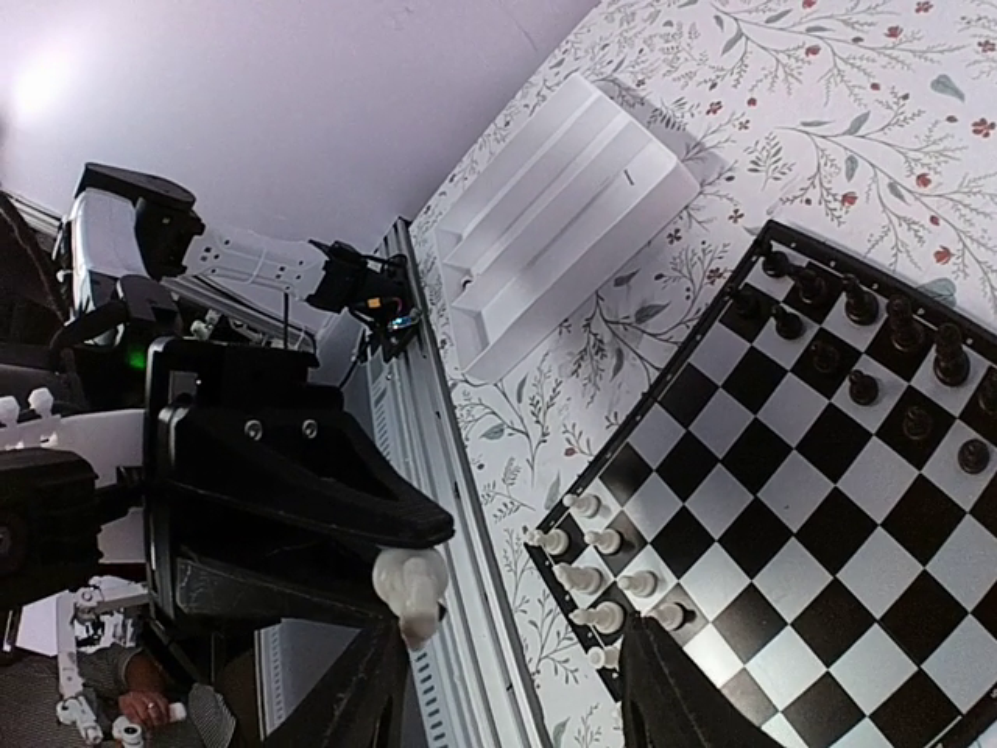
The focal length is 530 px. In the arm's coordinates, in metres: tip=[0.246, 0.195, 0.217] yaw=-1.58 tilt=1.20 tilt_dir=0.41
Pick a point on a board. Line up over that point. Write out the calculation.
Board: at (821, 541)
Spot straight below the gripper: (803, 627)
Error right in the picture: about 0.017 m
Error up in the picture: about 0.039 m
Picture right, in the arm's axes = (cos(yaw), sin(yaw)) = (cos(-1.58), sin(-1.58)) = (-0.009, -1.000)
Picture up, in the arm's axes = (-sin(yaw), cos(yaw)) = (1.000, -0.009)
Move = error right * picture right + error up * picture up = 0.017 * (-0.009, -1.000) + 0.039 * (1.000, -0.009) = (0.039, -0.017) m
New position = tip + move = (0.246, 0.195) + (0.039, -0.017) = (0.285, 0.178) m
Distance to move = sqrt(0.039^2 + (-0.017)^2) = 0.043 m
Lined up before moving (within 0.02 m)? 0.043 >= 0.02, so no
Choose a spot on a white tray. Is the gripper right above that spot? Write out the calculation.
White tray: at (583, 186)
Spot straight below the gripper: (803, 627)
Error right in the picture: about -0.088 m
Error up in the picture: about 0.393 m
Picture right, in the arm's axes = (cos(yaw), sin(yaw)) = (cos(-1.58), sin(-1.58)) = (-0.009, -1.000)
Picture up, in the arm's axes = (-sin(yaw), cos(yaw)) = (1.000, -0.009)
Move = error right * picture right + error up * picture up = -0.088 * (-0.009, -1.000) + 0.393 * (1.000, -0.009) = (0.394, 0.084) m
New position = tip + move = (0.246, 0.195) + (0.394, 0.084) = (0.640, 0.279) m
Distance to move = sqrt(0.394^2 + 0.084^2) = 0.403 m
Lined up (within 0.02 m)? 0.403 >= 0.02, so no
